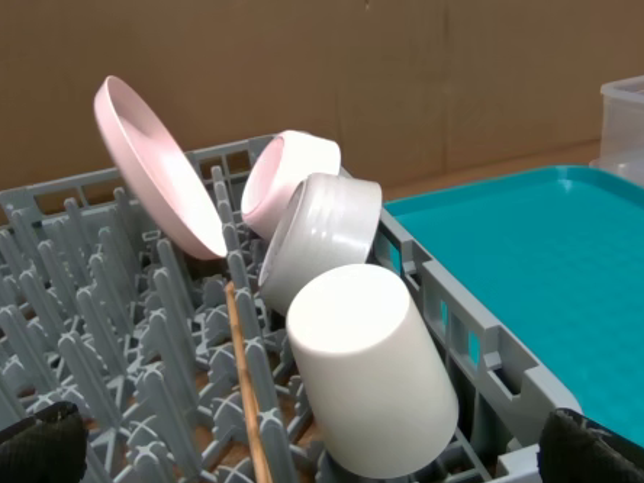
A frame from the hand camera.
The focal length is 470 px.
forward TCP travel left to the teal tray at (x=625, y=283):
27 centimeters
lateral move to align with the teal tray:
26 centimeters right
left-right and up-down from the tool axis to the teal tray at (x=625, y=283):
26 centimeters right; 11 centimeters down
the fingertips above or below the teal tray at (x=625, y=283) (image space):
below
